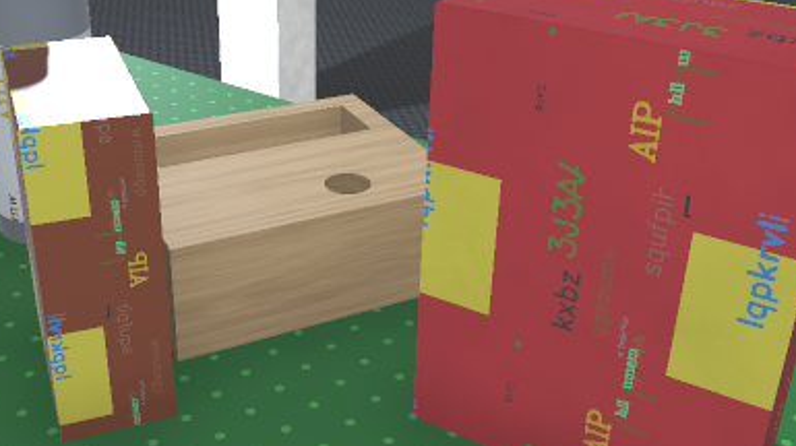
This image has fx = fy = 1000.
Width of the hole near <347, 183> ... 2.5 centimetres
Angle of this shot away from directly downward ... 61 degrees
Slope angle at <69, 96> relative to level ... 0 degrees
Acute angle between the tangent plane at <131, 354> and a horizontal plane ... 90 degrees
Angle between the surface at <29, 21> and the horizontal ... 90 degrees
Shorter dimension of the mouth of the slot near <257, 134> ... 4.1 centimetres
